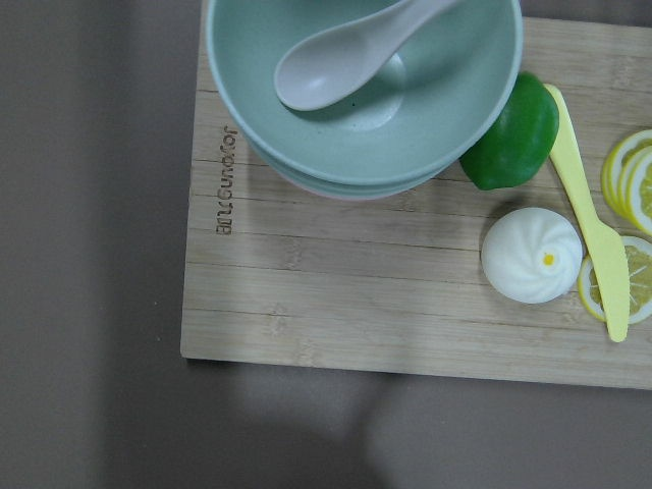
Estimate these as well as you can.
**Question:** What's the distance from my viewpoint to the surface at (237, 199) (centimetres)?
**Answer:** That's 31 centimetres.

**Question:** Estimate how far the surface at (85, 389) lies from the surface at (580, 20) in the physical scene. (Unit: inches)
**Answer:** 17 inches

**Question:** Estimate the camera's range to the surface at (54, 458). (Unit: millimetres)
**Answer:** It's about 330 millimetres away.

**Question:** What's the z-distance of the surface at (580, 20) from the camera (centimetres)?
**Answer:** About 32 centimetres from the camera.

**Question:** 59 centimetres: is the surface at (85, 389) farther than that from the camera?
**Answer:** No.

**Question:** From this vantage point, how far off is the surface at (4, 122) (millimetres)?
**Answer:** Roughly 319 millimetres from the viewpoint.

